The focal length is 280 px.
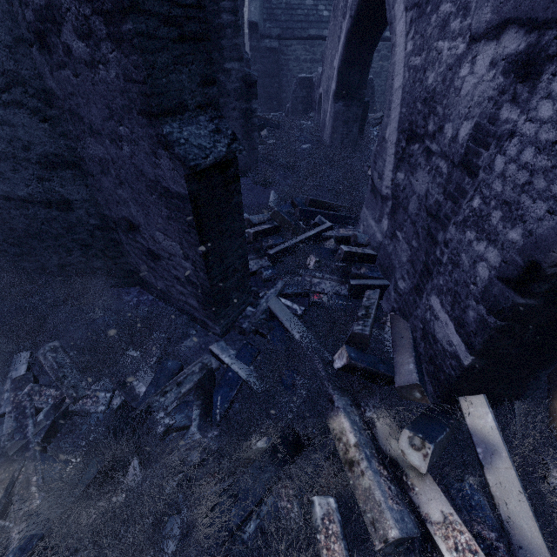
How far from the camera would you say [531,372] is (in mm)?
2225

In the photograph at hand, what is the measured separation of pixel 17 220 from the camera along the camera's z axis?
340cm

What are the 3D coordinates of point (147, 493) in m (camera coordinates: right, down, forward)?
(-0.98, 1.61, 2.09)

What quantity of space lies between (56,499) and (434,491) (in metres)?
2.81

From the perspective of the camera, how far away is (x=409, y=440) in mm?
1996

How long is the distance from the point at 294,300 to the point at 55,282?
3.26 meters

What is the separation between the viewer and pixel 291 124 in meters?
10.7

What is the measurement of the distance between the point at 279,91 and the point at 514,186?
1428 centimetres

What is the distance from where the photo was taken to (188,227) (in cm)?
251

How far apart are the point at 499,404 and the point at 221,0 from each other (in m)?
7.60

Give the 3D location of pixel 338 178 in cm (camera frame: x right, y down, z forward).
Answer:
(149, -245, 685)

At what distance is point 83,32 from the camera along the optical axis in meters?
1.94

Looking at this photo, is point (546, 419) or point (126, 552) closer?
point (126, 552)

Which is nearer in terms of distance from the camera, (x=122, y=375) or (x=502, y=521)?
(x=502, y=521)

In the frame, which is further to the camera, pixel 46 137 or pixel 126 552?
pixel 46 137

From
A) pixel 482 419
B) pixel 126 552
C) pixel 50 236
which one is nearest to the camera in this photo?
pixel 126 552

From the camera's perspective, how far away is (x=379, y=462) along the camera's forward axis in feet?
6.98

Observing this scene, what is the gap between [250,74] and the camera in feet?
19.8

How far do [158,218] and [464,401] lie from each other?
3.29 m

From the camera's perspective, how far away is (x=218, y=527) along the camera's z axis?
6.61 ft

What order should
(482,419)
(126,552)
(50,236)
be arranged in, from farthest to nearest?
(50,236) > (482,419) > (126,552)

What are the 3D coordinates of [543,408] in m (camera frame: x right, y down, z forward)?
(2.66, 1.31, 2.79)

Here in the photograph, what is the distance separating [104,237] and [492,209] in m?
4.11
